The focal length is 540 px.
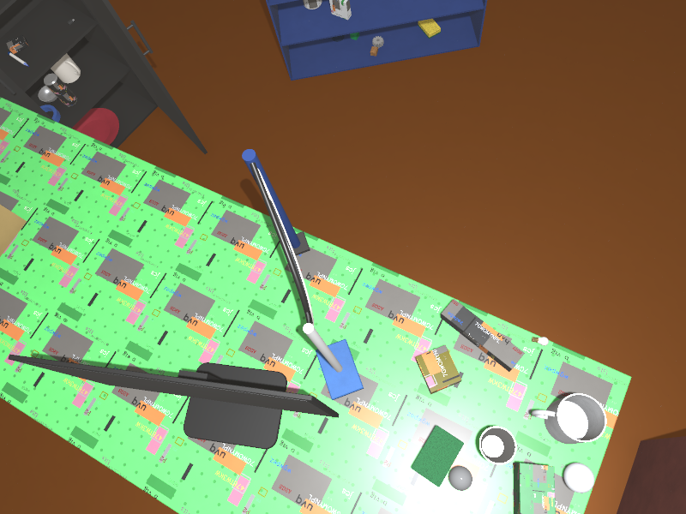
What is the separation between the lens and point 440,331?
4.049 feet

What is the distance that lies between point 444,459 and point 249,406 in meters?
0.442

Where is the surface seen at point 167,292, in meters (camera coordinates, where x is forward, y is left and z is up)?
(1.350, 0.440, -0.089)

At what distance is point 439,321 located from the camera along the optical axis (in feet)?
4.078

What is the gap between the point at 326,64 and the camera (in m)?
2.312

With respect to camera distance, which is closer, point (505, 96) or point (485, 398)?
point (485, 398)

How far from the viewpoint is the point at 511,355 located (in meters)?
1.160

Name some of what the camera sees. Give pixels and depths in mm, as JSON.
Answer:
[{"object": "monitor", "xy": [208, 412], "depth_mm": 1221}, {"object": "ball", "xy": [579, 477], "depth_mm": 1045}, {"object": "cup", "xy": [497, 445], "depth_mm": 1130}, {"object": "box", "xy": [482, 335], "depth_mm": 1182}]

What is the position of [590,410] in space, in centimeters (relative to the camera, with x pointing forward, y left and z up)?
(109.7, -50.5, -31.4)

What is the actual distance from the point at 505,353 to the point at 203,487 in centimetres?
71.9

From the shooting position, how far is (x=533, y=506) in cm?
102.0

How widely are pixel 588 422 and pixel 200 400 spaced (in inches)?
33.36

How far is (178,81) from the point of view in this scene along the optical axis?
238.3cm

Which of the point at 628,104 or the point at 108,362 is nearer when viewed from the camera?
the point at 108,362

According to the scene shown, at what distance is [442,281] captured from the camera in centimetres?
191.3

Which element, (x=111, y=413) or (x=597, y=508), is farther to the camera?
(x=597, y=508)

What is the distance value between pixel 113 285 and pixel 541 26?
77.67 inches

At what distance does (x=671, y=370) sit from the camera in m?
1.718
